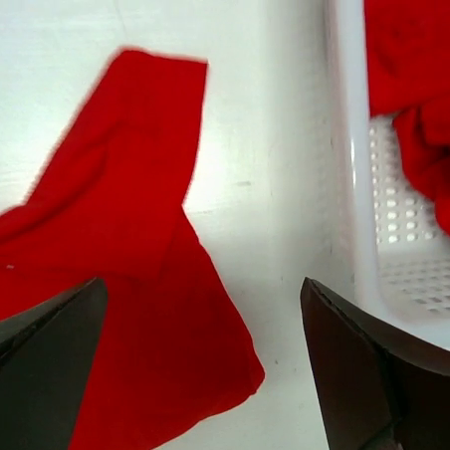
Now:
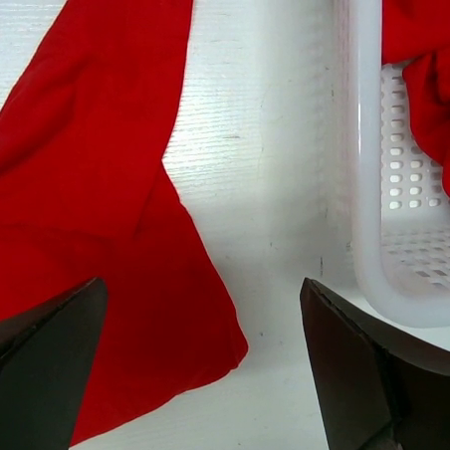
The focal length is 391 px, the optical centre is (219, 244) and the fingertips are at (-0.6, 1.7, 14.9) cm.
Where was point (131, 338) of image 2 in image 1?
[158, 367]
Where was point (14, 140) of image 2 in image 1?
[54, 194]
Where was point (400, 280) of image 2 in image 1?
[399, 307]
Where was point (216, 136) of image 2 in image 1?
[230, 184]
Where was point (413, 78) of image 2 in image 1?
[402, 127]
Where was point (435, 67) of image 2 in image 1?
[420, 118]
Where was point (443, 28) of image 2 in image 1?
[424, 85]
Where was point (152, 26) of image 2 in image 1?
[172, 92]
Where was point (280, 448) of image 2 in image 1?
out of view
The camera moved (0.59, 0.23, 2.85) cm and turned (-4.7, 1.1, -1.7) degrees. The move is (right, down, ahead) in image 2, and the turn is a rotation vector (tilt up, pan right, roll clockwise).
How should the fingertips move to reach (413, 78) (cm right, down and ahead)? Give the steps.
Match in image 1: (402, 127)
Lens distortion: small
Without the rotation = (402, 127) rotated by (4.7, -1.1, 1.7) degrees = (402, 98)
Shift in y = 98 - 78 = 20 px
Pixels from centre = 98 - 244 = -146 px
Depth = (focal length · move down - pixels from centre · move ahead) / shift = (391 · 0.23 - (-146) · 2.85) / 20 = (89.93 - (-416.1)) / 20 = 506.03 / 20 = 25.3 cm
Right of the camera ≈ 12.7 cm
Down from the camera ≈ -10.9 cm
From the fingertips = (right, down, depth) - fingertips = (12.7, -10.9, 25.3) - (-0.6, 1.7, 14.9) = (13.3, -12.6, 10.4) cm
Would the fingertips close on that exact spot? no
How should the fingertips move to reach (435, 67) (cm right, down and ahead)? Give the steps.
Match in image 1: (420, 118)
Lens distortion: small
Without the rotation = (420, 118) rotated by (4.7, -1.1, 1.7) degrees = (421, 89)
Shift in y = 89 - 67 = 22 px
Pixels from centre = 89 - 244 = -155 px
Depth = (focal length · move down - pixels from centre · move ahead) / shift = (391 · 0.23 - (-155) · 2.85) / 22 = (89.93 - (-441.75)) / 22 = 531.68 / 22 = 24.2 cm
Right of the camera ≈ 13.6 cm
Down from the camera ≈ -11.2 cm
From the fingertips = (right, down, depth) - fingertips = (13.6, -11.2, 24.2) - (-0.6, 1.7, 14.9) = (14.2, -12.9, 9.3) cm
Would the fingertips close on that exact spot? no
